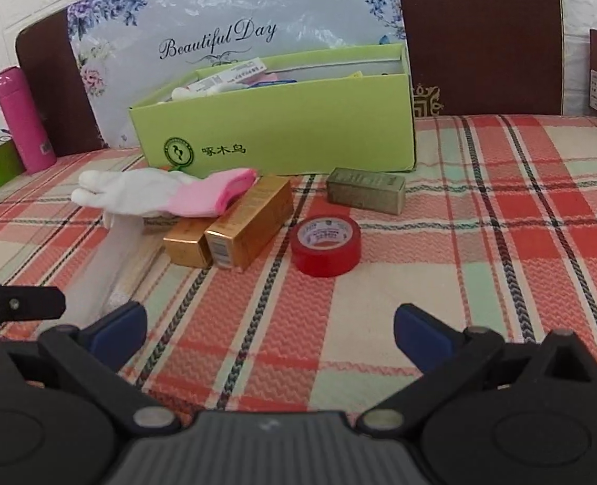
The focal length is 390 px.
Operator: As seen in the photo, which lies farther from the camera: the point at [224, 379] or the small olive box at [366, 189]?
Robot: the small olive box at [366, 189]
Operator: If I'm looking through this camera, how far away is the point at [409, 171]? Measure in cm. A rough figure will do. Write numbers in words.
Robot: thirty-four centimetres
Operator: Distance of the point at [441, 263] from the lens? Measure in cm. A rough figure will do. Write numbers in words.
Robot: twenty-four centimetres
Operator: The point at [518, 187] closer than the point at [75, 144]? Answer yes or no.
Robot: yes
Operator: which of the point at [31, 39] and the point at [211, 148] does the camera see from farther away
Robot: the point at [31, 39]
Operator: Distance, the small olive box at [366, 189] to the point at [441, 263]? Measure in cm. A rough figure will do. Write numbers in words.
Robot: nine centimetres
Operator: Taking depth into account, what's the distance between the point at [75, 144] and the point at [409, 171]? Measure in cm. A rough figure will do. Write numbers in words.
Robot: fifty-seven centimetres
Operator: What's the length of the vector from the point at [518, 187] to the point at [31, 39]? Measure in cm. A rough figure will do. Write numbers in words.
Robot: seventy-five centimetres
